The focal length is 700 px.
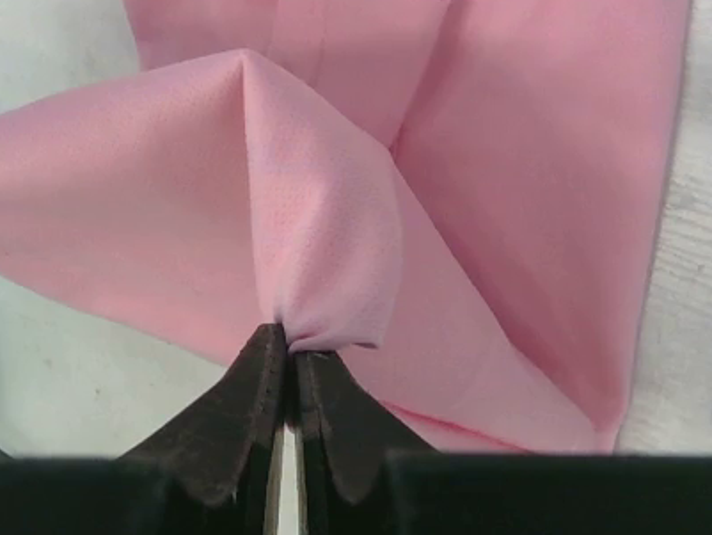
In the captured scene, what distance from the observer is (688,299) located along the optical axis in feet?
0.71

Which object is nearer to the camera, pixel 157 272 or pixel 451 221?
pixel 157 272

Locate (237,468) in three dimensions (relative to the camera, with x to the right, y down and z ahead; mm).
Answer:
(-13, 21, 74)

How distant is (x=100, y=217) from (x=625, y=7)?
156 mm

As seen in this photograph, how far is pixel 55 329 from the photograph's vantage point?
441 millimetres

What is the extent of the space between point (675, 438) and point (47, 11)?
0.33 m

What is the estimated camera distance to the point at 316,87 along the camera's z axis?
255mm

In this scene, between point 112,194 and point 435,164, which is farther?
point 435,164

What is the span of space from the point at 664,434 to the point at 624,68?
11.9cm

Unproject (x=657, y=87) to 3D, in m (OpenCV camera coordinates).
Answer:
(0.084, -0.050, 0.199)

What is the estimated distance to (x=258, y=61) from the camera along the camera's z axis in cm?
16.3

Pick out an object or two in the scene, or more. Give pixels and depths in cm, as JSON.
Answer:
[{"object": "pink shirt", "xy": [521, 98], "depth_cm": 22.1}]

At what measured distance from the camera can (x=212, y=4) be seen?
275mm

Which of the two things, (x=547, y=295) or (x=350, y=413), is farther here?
(x=547, y=295)

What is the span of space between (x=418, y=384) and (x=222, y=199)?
72 mm

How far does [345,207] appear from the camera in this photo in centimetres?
14.6

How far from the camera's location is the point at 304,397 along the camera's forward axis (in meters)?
0.11

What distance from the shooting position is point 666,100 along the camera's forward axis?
0.652 feet
